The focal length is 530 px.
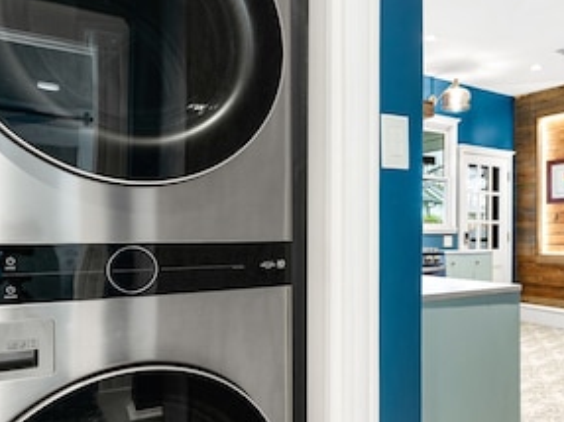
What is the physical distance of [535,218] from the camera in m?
6.16

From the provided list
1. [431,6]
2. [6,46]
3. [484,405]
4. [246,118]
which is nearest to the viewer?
[6,46]

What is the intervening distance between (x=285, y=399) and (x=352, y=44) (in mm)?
725

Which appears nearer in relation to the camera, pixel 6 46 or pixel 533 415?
pixel 6 46

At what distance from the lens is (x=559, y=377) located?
3.69 m

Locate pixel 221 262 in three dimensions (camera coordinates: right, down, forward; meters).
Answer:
(-0.10, 0.09, 0.95)

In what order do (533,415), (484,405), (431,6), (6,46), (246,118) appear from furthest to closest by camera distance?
(431,6) → (533,415) → (484,405) → (246,118) → (6,46)

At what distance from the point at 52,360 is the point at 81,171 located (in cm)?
28

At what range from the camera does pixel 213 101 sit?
0.94 meters

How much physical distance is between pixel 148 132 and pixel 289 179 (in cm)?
28

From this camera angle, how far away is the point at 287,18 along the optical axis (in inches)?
40.9

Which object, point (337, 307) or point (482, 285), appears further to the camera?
point (482, 285)

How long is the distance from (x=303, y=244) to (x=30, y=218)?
0.54 m

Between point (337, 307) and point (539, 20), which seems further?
point (539, 20)

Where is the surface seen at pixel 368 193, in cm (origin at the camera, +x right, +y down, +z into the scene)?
(19, -4, 111)

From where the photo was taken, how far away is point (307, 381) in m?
1.13

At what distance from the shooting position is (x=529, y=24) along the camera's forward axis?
13.8ft

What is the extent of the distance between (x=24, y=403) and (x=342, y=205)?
63 cm

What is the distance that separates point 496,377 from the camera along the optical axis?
65.0 inches

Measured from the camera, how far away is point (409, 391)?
122 centimetres

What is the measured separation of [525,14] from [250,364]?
4.10 metres

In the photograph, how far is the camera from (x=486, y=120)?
6197mm

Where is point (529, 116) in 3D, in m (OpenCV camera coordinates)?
(3.07, -1.16, 6.23)
